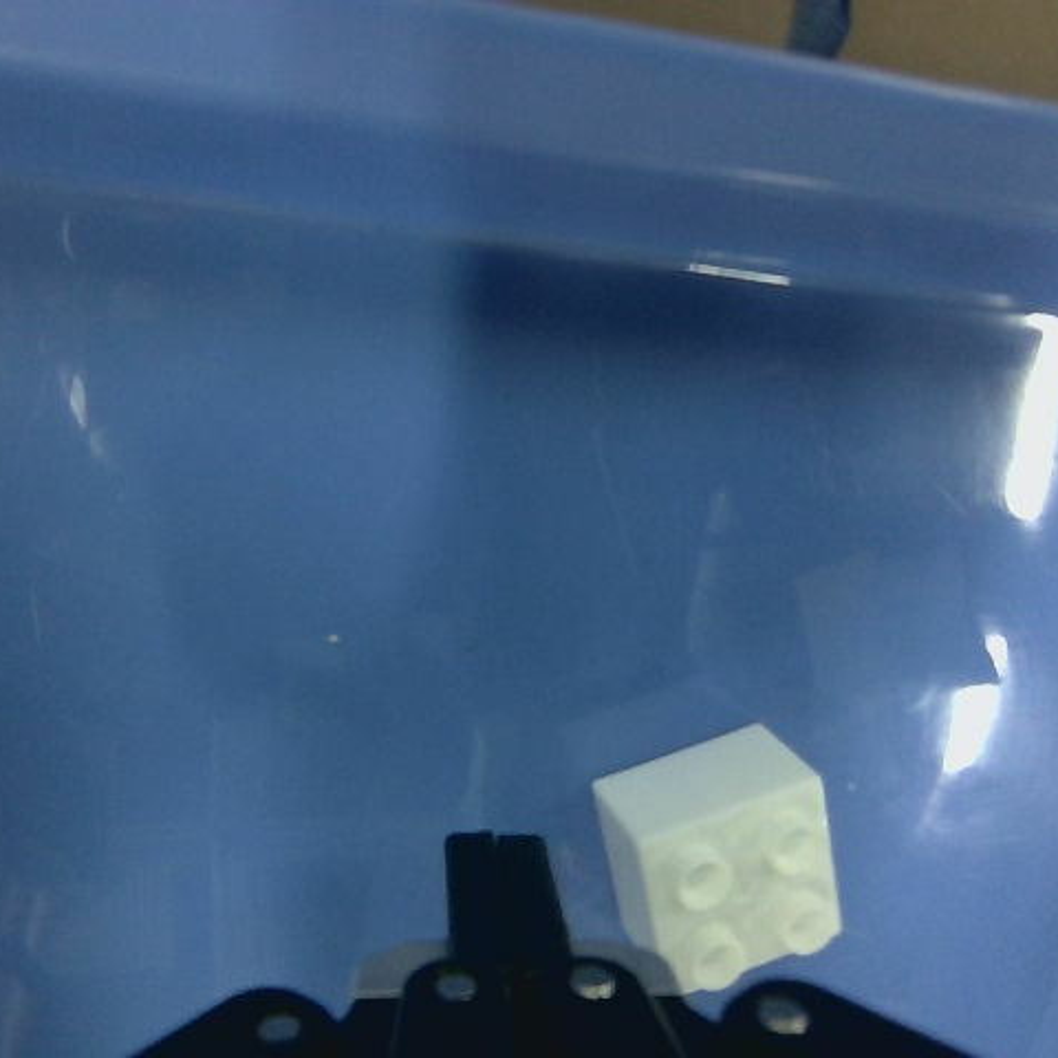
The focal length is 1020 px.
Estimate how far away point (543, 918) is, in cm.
13.1
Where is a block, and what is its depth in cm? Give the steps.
Position in the image: (719, 825)
Endpoints: (687, 750), (762, 964)
Size in the image = √((762 - 687)² + (964 - 750)²) = 227 px
Actual size ≈ 3.6 cm
Distance = focal length × actual size / size in the image = 1020 × 3.6 / 227 = 16.2 cm
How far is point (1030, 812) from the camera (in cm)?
20.1
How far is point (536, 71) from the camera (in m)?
0.110
